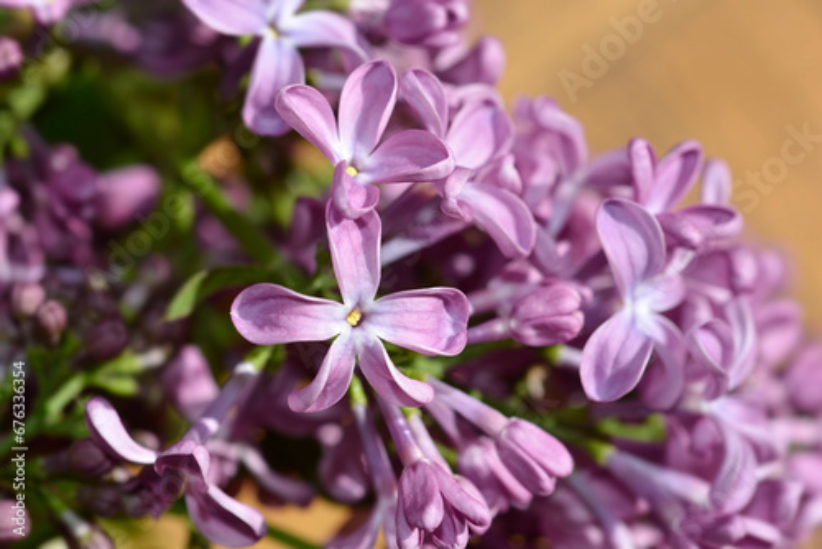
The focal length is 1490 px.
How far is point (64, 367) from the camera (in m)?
0.134
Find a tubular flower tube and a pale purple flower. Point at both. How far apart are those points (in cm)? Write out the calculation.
Tubular flower tube: pixel (513, 441), depth ≈ 12.0 cm
Pale purple flower: pixel (355, 321), depth ≈ 11.3 cm
Difference in the image plane ≈ 1.6 cm
Depth difference = 12.0 − 11.3 = 0.7 cm
Straight-line distance = √(difference in the image plane² + depth difference²) = √(1.6² + 0.7²) = 1.7 cm
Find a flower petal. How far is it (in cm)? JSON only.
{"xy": [285, 316], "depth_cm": 11.1}
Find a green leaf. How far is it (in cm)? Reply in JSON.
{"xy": [211, 286], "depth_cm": 12.7}
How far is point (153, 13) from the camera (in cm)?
15.8
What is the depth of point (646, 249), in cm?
12.0
